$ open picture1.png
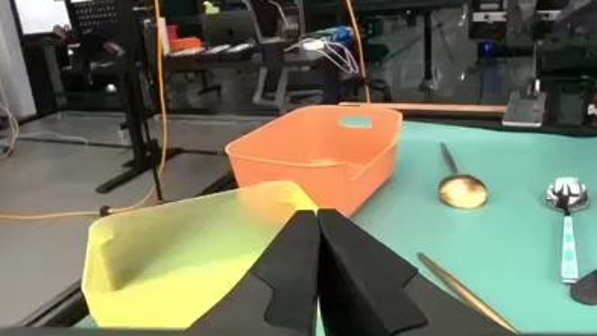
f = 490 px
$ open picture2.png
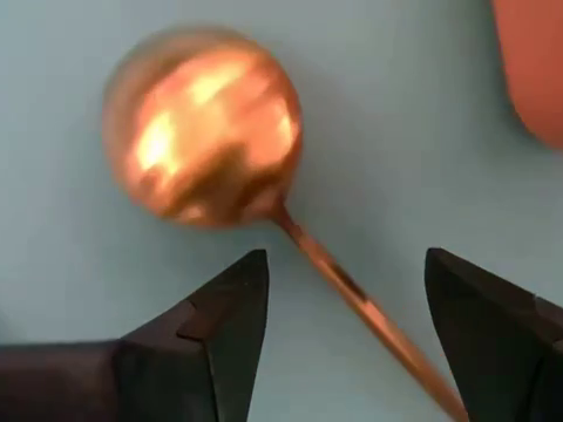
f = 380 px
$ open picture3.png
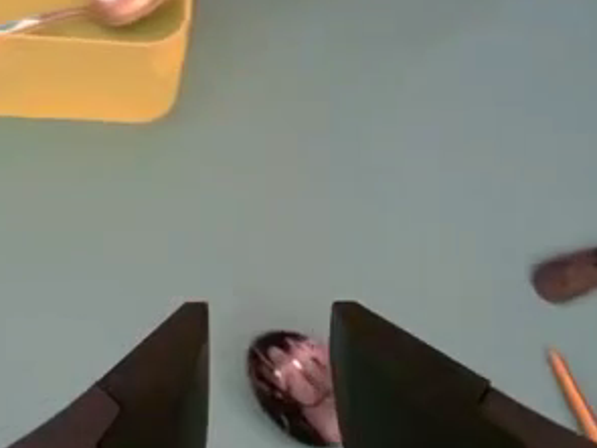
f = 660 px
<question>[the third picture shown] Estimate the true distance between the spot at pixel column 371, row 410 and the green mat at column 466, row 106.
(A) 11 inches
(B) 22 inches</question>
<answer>(A)</answer>
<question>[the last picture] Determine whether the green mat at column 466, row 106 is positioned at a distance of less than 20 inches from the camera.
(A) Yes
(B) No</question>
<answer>(A)</answer>
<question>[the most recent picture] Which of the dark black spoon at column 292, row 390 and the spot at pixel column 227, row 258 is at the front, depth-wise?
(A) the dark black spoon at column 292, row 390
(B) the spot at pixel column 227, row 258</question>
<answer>(A)</answer>
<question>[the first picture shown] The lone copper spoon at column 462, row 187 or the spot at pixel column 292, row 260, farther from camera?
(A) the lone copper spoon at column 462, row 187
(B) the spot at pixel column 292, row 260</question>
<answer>(A)</answer>
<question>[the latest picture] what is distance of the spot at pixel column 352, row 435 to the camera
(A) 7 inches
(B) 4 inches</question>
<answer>(B)</answer>
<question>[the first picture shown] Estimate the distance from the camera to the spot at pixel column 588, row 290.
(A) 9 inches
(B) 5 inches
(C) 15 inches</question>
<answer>(C)</answer>
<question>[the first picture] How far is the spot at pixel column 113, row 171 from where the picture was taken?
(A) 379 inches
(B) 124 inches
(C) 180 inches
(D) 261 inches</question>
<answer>(B)</answer>
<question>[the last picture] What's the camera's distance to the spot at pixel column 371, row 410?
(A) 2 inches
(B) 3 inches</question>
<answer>(B)</answer>
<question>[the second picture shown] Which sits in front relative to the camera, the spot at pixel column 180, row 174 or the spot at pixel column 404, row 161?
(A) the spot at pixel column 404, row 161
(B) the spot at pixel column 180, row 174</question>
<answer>(B)</answer>
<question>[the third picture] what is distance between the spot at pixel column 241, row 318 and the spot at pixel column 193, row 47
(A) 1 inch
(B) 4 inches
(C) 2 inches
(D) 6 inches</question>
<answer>(D)</answer>
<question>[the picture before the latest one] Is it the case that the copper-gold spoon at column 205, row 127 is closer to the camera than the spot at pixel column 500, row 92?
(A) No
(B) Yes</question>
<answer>(B)</answer>
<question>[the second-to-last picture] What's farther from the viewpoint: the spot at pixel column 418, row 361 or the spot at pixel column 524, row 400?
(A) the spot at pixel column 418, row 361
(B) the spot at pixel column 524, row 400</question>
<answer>(A)</answer>
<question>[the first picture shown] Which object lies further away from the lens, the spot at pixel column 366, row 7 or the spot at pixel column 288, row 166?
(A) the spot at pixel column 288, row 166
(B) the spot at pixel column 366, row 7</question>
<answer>(B)</answer>
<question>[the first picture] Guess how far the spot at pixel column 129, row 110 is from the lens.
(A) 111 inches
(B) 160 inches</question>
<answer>(A)</answer>
